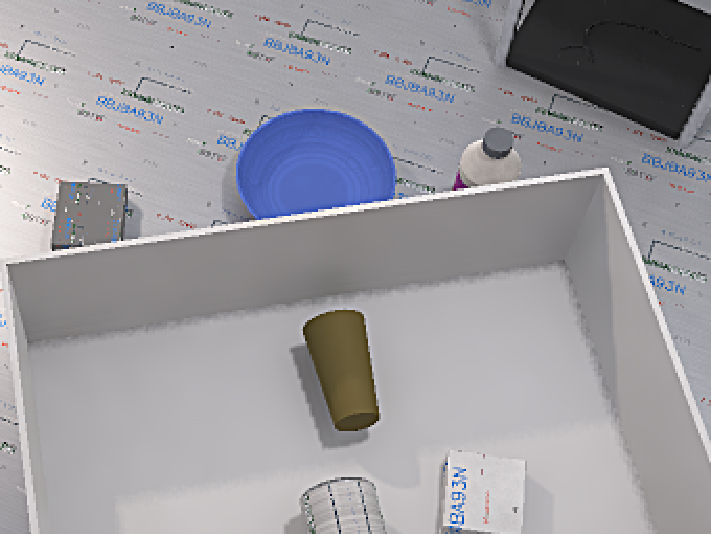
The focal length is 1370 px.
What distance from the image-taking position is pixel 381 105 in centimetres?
161.0

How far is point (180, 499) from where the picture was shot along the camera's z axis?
4.411 ft

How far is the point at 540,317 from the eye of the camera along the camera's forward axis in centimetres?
148.5

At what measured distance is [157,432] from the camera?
54.24 inches

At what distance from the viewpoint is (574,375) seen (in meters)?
1.454

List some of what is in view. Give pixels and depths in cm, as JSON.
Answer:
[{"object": "box", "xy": [484, 497], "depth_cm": 134.9}, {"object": "bowl", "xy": [312, 164], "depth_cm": 155.7}]

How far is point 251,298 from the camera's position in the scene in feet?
4.724

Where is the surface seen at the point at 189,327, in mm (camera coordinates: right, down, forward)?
(-176, 64, 1441)

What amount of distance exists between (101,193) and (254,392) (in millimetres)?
283

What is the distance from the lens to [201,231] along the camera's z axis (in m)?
1.307

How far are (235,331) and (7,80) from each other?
0.428 meters

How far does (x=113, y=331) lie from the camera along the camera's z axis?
4.691 ft

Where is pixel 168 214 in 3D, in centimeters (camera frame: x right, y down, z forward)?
(-20.8, -5.9, 151.2)
